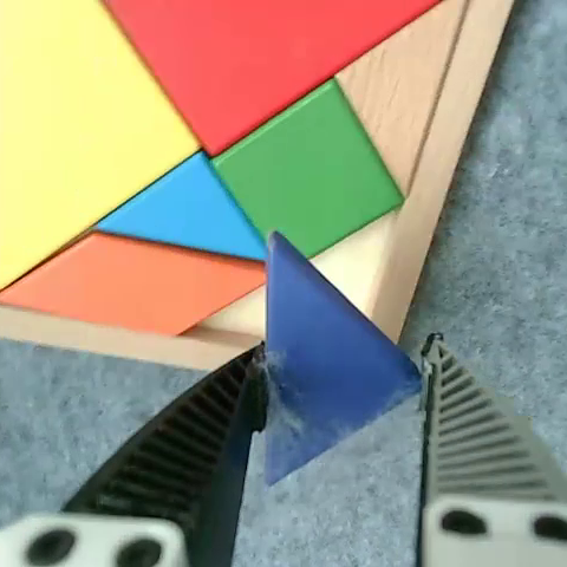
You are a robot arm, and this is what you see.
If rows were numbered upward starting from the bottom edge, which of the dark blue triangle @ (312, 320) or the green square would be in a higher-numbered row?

The green square

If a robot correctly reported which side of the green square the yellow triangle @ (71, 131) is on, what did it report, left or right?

Left

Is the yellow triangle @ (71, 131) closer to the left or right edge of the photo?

Left

